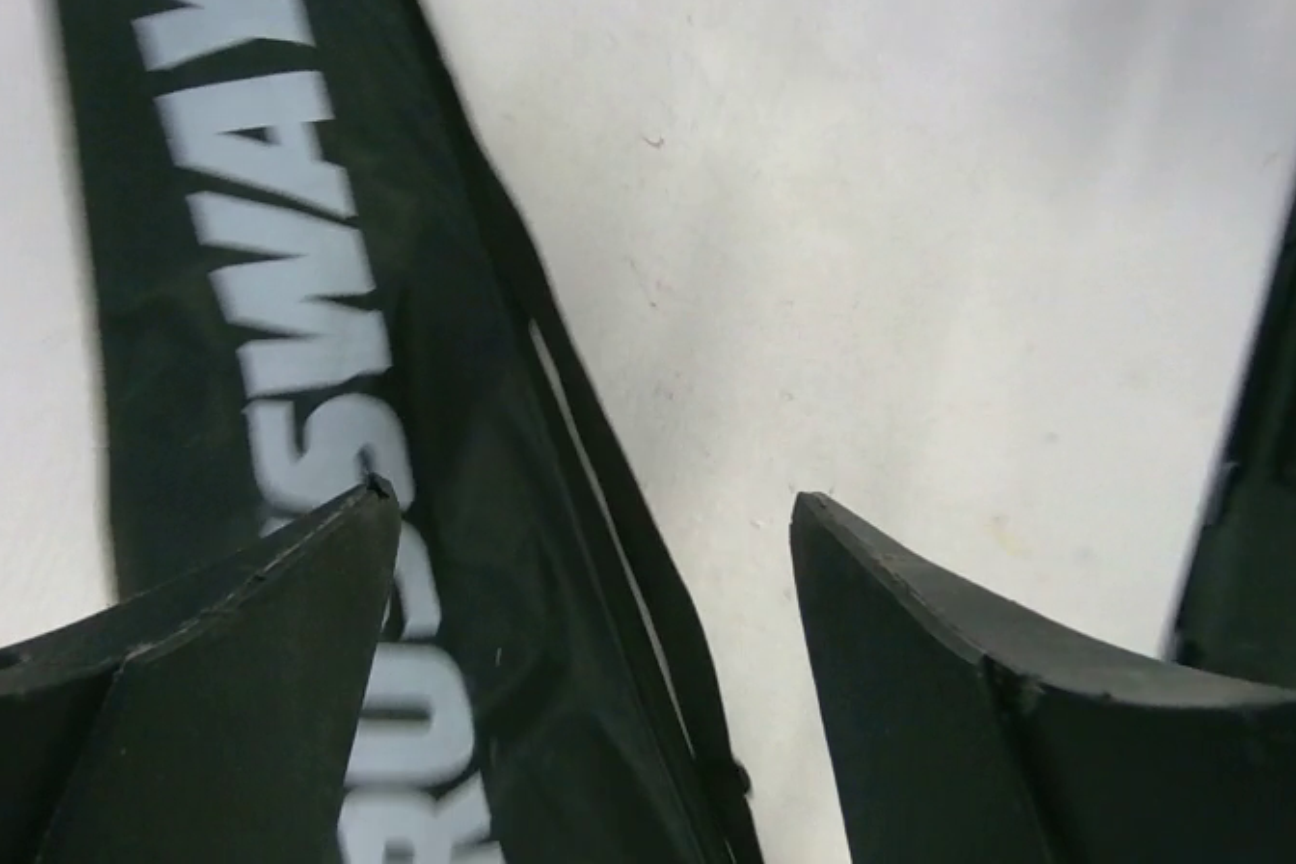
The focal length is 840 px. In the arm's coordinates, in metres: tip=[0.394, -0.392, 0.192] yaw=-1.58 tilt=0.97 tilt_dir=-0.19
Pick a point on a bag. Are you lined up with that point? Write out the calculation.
Bag: at (334, 338)
Spot straight below the gripper: (496, 483)
Gap right in the image ~ -0.059 m
Gap up in the image ~ 0.051 m
Image right, in the arm's axes = (cos(yaw), sin(yaw)) = (cos(-1.58), sin(-1.58)) = (-0.009, -1.000)
Image up, in the arm's axes = (-sin(yaw), cos(yaw)) = (1.000, -0.009)
Move = gap right * image right + gap up * image up = -0.059 * (-0.009, -1.000) + 0.051 * (1.000, -0.009) = (0.052, 0.059) m
Goal = tip + move = (0.394, -0.392) + (0.052, 0.059) = (0.446, -0.333) m
Distance to move = sqrt(0.052**2 + 0.059**2) = 0.079 m
Lined up (within 0.02 m)? 0.079 >= 0.02, so no
